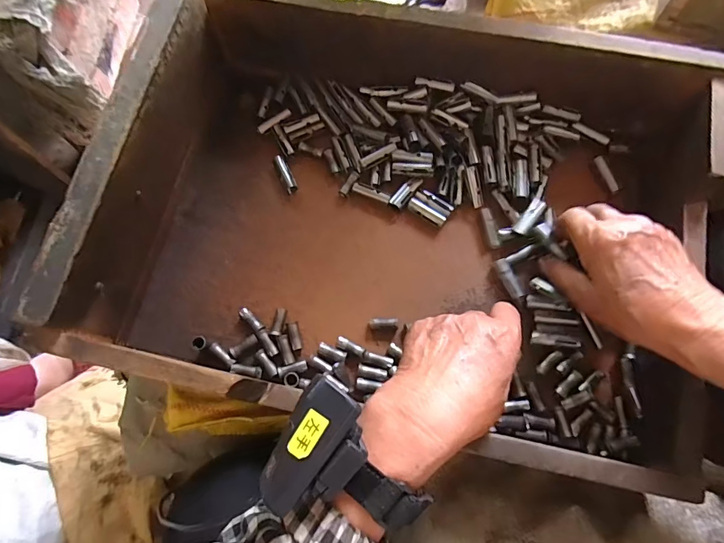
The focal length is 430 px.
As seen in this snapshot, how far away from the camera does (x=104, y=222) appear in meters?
0.297

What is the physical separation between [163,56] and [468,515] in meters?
0.429

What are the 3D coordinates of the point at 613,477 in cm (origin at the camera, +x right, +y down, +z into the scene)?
(16.6, 13.6, 28.4)

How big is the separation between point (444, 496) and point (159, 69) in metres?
0.400

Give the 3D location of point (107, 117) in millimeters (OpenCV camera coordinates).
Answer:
(-183, -110, 302)

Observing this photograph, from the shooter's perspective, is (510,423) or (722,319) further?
(510,423)

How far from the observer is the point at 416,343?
0.296 meters

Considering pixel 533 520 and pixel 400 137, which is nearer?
pixel 533 520

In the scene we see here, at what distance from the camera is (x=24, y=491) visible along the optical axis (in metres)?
0.443

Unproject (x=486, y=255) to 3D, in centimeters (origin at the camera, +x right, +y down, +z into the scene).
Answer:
(11.1, -1.4, 38.8)

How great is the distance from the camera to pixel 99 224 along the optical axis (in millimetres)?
291

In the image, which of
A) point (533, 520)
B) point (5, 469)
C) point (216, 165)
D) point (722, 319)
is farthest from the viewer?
point (5, 469)

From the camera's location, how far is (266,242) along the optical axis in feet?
1.300

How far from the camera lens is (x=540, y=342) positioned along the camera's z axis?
35.7 cm

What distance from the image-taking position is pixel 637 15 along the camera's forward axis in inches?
19.44

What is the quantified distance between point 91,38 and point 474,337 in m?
0.771

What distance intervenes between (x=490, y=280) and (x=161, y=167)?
0.301 m

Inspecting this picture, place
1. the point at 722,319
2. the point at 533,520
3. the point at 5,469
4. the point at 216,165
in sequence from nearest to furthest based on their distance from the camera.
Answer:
the point at 722,319 → the point at 533,520 → the point at 216,165 → the point at 5,469

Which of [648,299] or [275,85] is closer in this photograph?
[648,299]

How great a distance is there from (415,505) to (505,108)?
1.143 feet

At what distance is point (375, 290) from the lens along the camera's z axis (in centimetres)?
38.4

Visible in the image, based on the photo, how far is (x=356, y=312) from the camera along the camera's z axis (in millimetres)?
379

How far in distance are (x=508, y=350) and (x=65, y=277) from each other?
0.294 m
